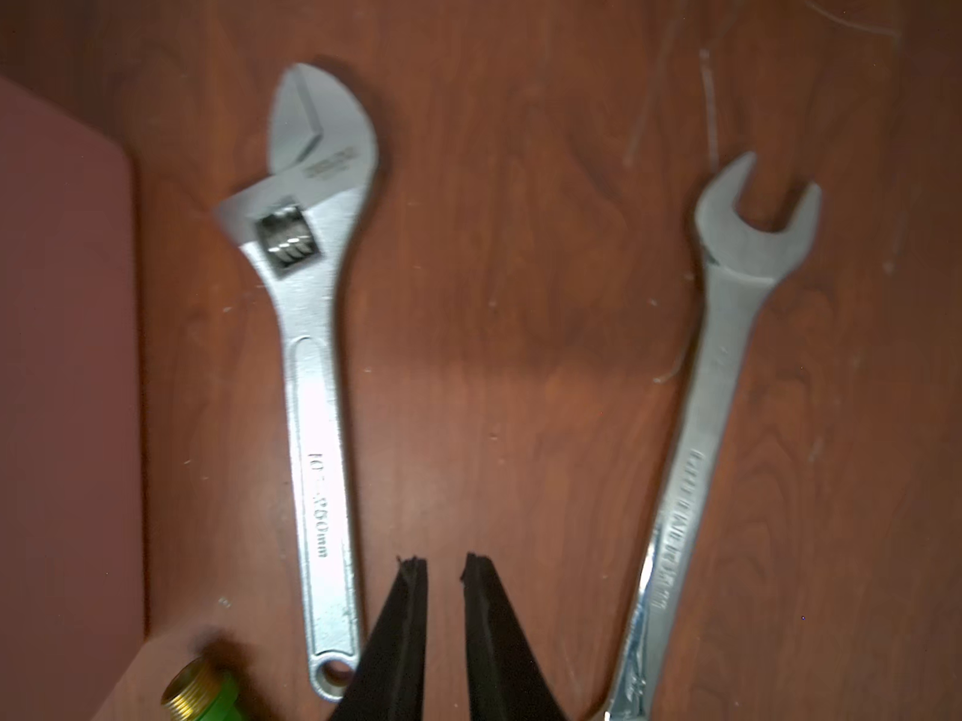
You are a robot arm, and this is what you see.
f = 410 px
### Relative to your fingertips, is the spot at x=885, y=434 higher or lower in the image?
Higher

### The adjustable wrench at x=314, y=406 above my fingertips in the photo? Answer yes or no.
Yes

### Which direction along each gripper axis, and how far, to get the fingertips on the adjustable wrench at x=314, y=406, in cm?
5.6 centimetres to the left, 0.1 centimetres up and 7.1 centimetres forward

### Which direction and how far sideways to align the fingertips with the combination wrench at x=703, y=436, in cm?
9.7 centimetres to the right

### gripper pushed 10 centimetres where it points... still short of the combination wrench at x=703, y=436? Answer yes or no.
No

